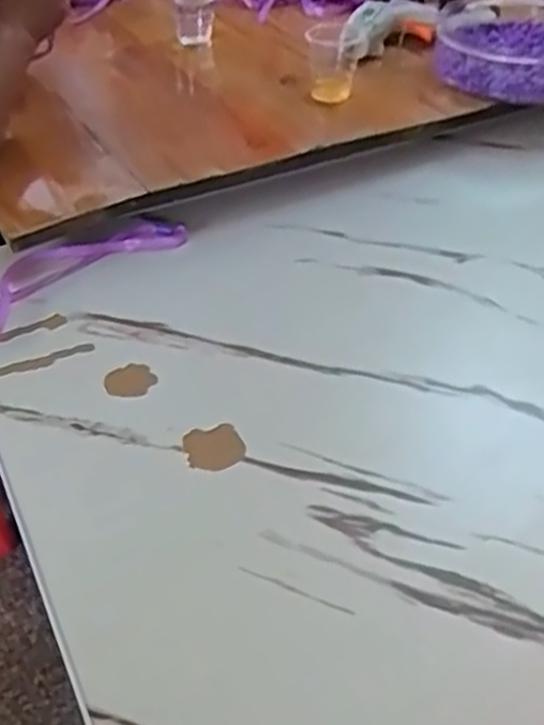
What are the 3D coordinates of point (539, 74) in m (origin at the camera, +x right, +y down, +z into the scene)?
(0.292, -0.316, 0.941)

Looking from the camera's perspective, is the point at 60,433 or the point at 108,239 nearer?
the point at 60,433

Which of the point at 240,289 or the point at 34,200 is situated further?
the point at 34,200

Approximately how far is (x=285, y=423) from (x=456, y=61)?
0.590 m

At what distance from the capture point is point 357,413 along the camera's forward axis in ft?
1.896

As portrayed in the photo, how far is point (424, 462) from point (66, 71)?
0.740 metres

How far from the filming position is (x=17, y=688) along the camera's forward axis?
1.148 metres

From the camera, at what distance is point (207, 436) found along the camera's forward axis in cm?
56.3

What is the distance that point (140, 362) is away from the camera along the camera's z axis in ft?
2.060

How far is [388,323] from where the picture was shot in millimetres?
729

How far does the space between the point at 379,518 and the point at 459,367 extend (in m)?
0.218

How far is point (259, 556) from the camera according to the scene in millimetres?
476

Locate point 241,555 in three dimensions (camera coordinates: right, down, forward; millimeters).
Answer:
(-19, 121, 475)

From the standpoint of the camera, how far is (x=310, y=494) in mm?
521

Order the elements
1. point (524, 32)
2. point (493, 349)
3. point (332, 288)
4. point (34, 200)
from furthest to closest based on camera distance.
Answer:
point (524, 32) → point (34, 200) → point (332, 288) → point (493, 349)

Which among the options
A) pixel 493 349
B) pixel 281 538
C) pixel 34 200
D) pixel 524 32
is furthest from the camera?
pixel 524 32

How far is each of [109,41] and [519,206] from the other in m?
0.821

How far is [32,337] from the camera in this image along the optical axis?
661mm

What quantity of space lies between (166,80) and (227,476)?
76.4 cm

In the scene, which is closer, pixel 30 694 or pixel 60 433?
pixel 60 433

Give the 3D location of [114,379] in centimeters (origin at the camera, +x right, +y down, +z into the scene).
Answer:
(-12.7, 1.4, 60.8)

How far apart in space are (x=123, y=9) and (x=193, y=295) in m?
0.817

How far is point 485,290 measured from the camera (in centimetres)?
71.9
